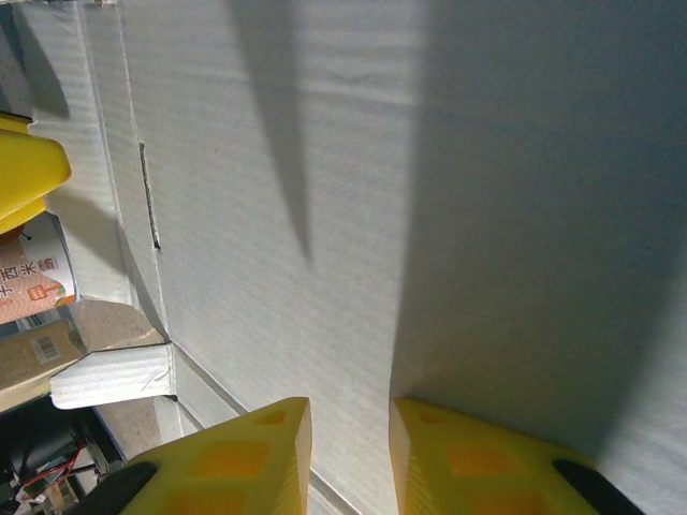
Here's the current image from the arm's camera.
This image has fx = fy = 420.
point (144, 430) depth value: 28.0 centimeters
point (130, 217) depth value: 17.2 centimeters
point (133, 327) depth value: 22.2 centimeters
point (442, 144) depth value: 6.7 centimeters
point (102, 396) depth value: 18.4 centimeters
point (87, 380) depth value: 17.8 centimeters
